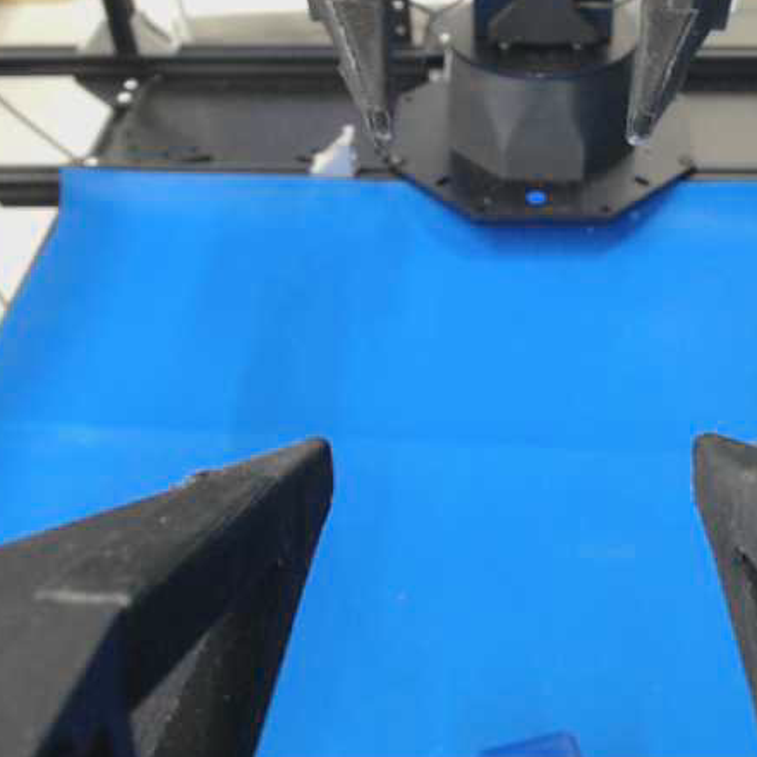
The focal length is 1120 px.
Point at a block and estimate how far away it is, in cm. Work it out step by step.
Pixel: (534, 756)
Edge pixels: (479, 755), (580, 752)
Span in the image = √((580 − 479)² + (755 − 752)²) = 101 px
Actual span ≈ 3.8 cm
Depth = focal length × actual span / span in the image = 1120 × 3.8 / 101 = 42.1 cm
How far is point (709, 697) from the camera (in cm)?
47.7
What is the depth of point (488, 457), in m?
0.570
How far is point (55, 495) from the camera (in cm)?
54.9
